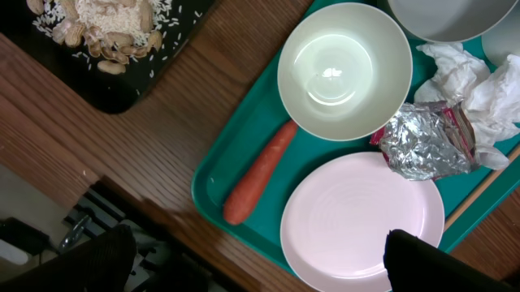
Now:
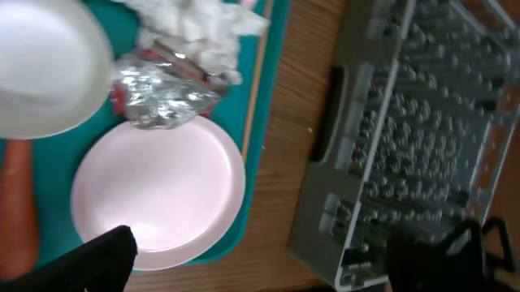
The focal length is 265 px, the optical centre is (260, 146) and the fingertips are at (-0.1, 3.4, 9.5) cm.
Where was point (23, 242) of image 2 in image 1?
[250, 202]
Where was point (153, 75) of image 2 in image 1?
[414, 123]
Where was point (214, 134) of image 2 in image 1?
[427, 199]
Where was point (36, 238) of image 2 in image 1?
[255, 203]
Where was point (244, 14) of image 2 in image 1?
out of view
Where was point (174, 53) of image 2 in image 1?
[465, 119]
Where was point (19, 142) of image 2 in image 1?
[294, 127]
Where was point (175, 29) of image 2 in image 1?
[459, 94]
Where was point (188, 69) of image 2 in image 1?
[466, 137]
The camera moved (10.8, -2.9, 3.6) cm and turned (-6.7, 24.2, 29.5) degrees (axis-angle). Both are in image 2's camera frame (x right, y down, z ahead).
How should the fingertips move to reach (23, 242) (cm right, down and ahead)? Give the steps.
In image 1: (250, 202)
Lens distortion: small
Corrected for the turn = (250, 202) rotated by (6.7, -24.2, -29.5) degrees = (160, 202)
Shift in x = 160 - 23 = 137 px
Pixels from centre = 160 - 260 = -100 px
Depth = (focal length * move right - pixels from centre * move ahead) / shift = (265 * 10.8 - (-100) * 3.6) / 137 = (2862 - (-360)) / 137 = 3222 / 137 = 23.5 cm
Right of the camera ~ -21.3 cm
Down from the camera ~ 8.7 cm
Offset = (right, down, depth) - fingertips = (-21.3, 8.7, 23.5) - (-0.1, 3.4, 9.5) = (-21.2, 5.3, 14.0) cm
Between the fingers? no
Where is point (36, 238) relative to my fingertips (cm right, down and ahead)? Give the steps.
In image 1: (255, 203)
Lens distortion: small
Corrected for the turn = (255, 203) rotated by (6.7, -24.2, -29.5) degrees = (166, 200)
Shift in x = 166 - 36 = 130 px
Pixels from centre = 166 - 260 = -94 px
Depth = (focal length * move right - pixels from centre * move ahead) / shift = (265 * 10.8 - (-94) * 3.6) / 130 = (2862 - (-338.4)) / 130 = 3200.4 / 130 = 24.6 cm
Right of the camera ~ -21.2 cm
Down from the camera ~ 8.6 cm
Offset = (right, down, depth) - fingertips = (-21.2, 8.6, 24.6) - (-0.1, 3.4, 9.5) = (-21.1, 5.2, 15.1) cm
Between the fingers? no
